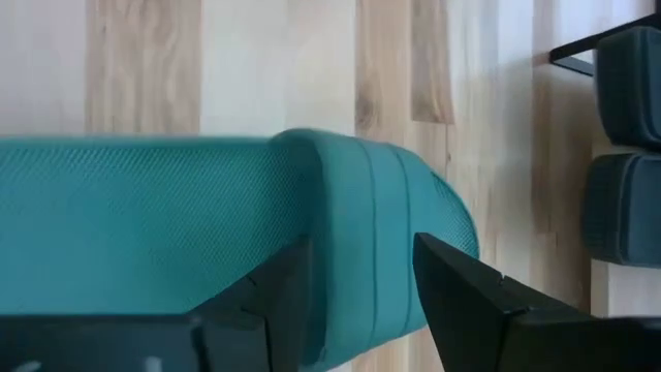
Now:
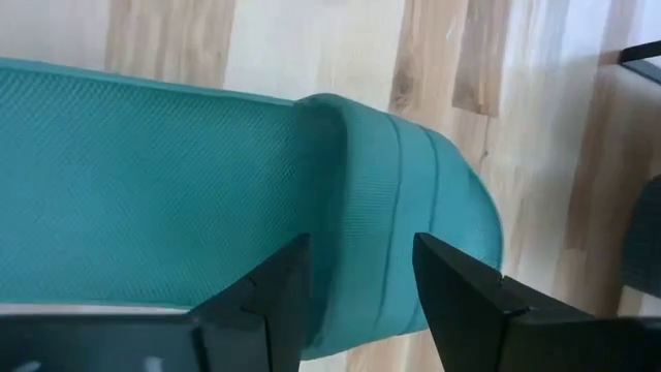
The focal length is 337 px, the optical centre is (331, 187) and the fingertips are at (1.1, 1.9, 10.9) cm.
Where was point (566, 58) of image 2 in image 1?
[504, 64]
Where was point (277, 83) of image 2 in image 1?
[249, 123]
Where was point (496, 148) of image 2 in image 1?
[457, 151]
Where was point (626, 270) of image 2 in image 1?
[588, 244]
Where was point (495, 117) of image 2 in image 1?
[452, 124]
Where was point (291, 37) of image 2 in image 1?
[257, 80]
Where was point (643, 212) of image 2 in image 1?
[593, 190]
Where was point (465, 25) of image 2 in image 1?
[411, 48]
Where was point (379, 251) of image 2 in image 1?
[369, 262]
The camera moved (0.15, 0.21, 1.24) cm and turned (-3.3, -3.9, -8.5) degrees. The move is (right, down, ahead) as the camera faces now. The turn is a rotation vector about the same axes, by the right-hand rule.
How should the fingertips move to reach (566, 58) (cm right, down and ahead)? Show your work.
In image 1: (504, 64)
Lens distortion: small
Corrected for the turn = (504, 64) rotated by (3.3, 3.9, 8.5) degrees = (557, 67)
Shift in x = 557 - 566 = -9 px, too small to triangulate
Estimated depth ≈ 23.7 cm
Right of the camera ≈ 16.7 cm
Down from the camera ≈ -9.2 cm
From the fingertips = (right, down, depth) - fingertips = (16.7, -9.2, 23.7) - (1.1, 1.9, 10.9) = (15.6, -11.1, 12.8) cm
If I closed now, would that point be between the fingertips? no
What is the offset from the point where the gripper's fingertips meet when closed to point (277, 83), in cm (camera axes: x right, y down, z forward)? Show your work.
In image 1: (249, 123)
Lens distortion: small
Corrected for the turn = (249, 123) rotated by (3.3, 3.9, 8.5) degrees = (284, 94)
Shift in y = 94 - 83 = 11 px
Pixels from centre = 94 - 187 = -93 px
Depth = (focal length × move down - pixels from centre × move ahead) / shift = (337 × 0.21 - (-93) × 1.24) / 11 = (70.77 - (-115.32)) / 11 = 186.09 / 11 = 16.9 cm
Right of the camera = (x - centre x) × depth / focal length = (277 - 331) × 16.9 / 337 = -2.7 cm
Down from the camera = (y - centre y) × depth / focal length = (83 - 187) × 16.9 / 337 = -5.2 cm
From the fingertips = (right, down, depth) - fingertips = (-2.7, -5.2, 16.9) - (1.1, 1.9, 10.9) = (-3.8, -7.1, 6.0) cm
If I closed now, would that point be between the fingertips? no
